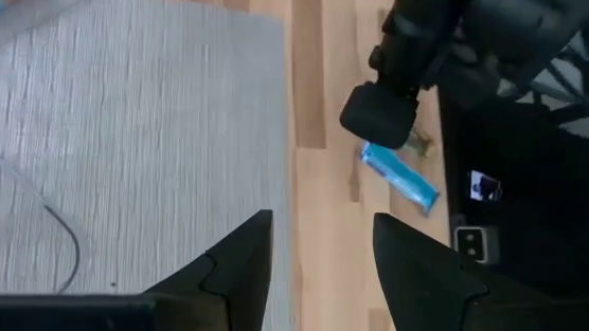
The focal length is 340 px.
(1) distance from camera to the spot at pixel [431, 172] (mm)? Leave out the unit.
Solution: 472
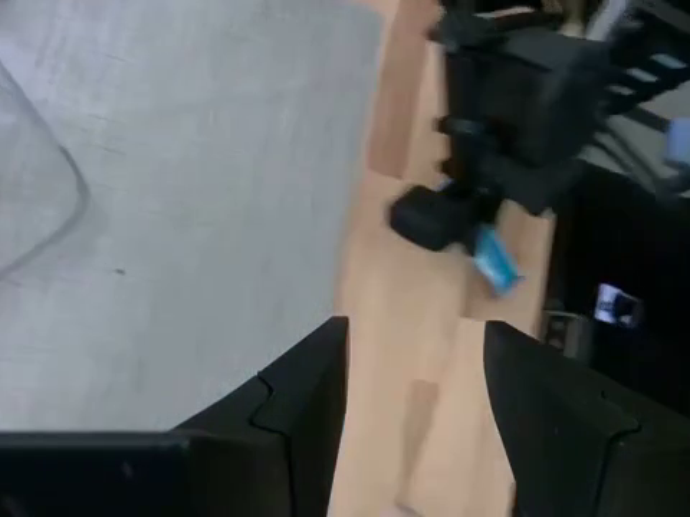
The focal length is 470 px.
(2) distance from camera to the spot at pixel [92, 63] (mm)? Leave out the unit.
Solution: 400
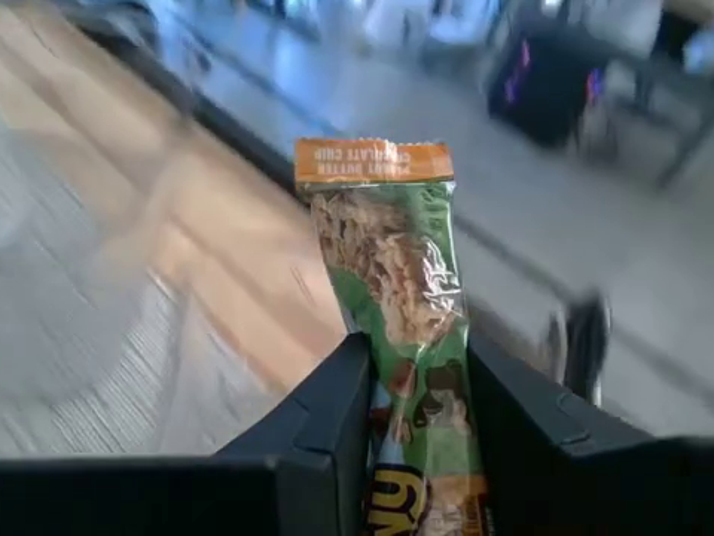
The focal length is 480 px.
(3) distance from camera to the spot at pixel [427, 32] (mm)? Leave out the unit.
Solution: 3345
